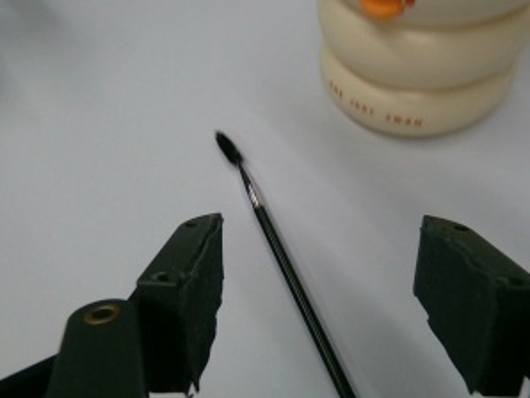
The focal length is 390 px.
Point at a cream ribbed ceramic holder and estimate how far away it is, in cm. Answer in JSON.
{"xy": [420, 64], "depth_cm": 15.9}
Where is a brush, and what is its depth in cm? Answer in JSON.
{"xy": [347, 395], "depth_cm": 15.0}
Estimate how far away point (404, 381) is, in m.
0.15
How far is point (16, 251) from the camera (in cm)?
20.7
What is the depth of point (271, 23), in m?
0.27
